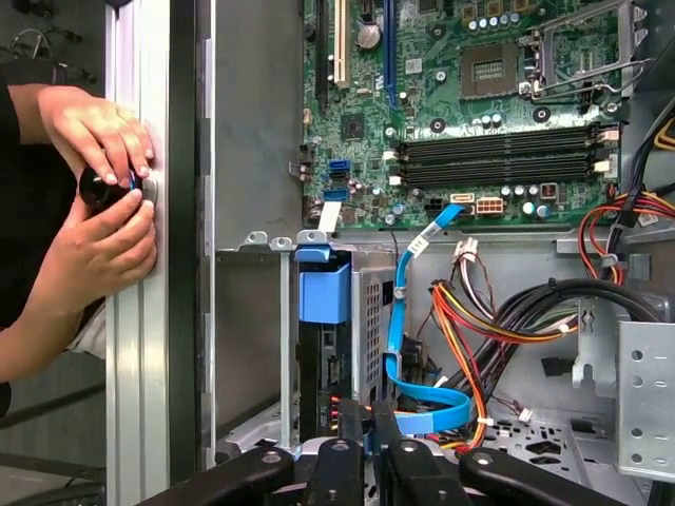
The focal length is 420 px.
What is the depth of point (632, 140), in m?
0.286
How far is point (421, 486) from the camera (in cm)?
8.9
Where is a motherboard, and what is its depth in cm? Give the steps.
Pixel: (481, 105)
Endpoints: (303, 114), (621, 114)
Size in the image = 621 − 303 = 318 px
Physical size ≈ 24.2 cm
Distance = focal length × physical size ÷ size in the image = 420 × 24.2 ÷ 318 = 32.0 cm
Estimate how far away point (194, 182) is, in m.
0.226
